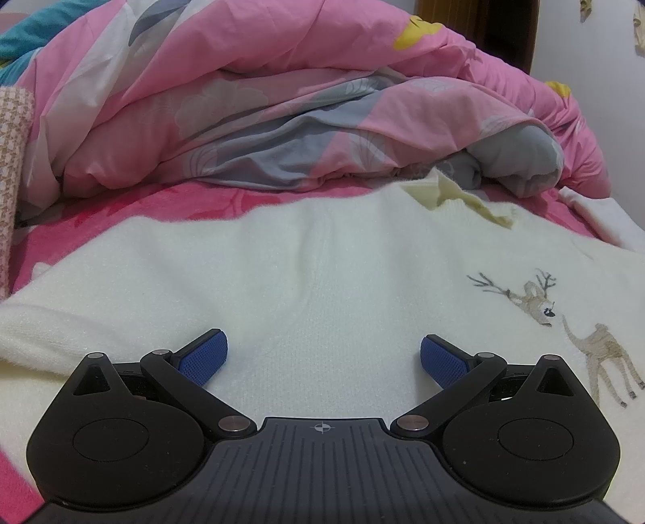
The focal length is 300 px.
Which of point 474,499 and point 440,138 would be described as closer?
point 474,499

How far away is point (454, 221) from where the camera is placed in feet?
0.95

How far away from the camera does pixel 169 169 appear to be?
0.987ft

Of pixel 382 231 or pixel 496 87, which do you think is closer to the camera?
pixel 382 231

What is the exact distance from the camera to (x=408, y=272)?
20.6 centimetres

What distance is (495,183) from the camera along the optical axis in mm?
443

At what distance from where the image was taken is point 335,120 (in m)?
0.32

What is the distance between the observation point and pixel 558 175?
1.110ft

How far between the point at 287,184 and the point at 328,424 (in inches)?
11.73

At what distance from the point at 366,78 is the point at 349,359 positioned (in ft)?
1.12

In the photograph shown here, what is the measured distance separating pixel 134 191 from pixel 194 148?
8.6 centimetres

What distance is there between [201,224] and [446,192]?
25.6 centimetres

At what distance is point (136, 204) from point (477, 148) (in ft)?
1.43

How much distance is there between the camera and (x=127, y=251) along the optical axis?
171 mm

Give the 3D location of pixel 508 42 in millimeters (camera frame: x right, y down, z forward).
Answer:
(1401, -1691, 1476)

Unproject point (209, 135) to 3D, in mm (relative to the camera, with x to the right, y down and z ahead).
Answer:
(-126, -144, 295)

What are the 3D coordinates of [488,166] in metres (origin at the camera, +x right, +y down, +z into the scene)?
(0.251, -0.151, 0.393)

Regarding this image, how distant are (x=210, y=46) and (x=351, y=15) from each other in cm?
17.5

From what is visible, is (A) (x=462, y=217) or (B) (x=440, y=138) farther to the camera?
(B) (x=440, y=138)

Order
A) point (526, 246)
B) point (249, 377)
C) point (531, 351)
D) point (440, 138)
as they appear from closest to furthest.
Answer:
1. point (249, 377)
2. point (531, 351)
3. point (526, 246)
4. point (440, 138)

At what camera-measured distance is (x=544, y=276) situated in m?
0.23

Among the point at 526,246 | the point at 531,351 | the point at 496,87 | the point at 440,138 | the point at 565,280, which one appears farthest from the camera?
the point at 496,87

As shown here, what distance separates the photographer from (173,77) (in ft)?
0.74
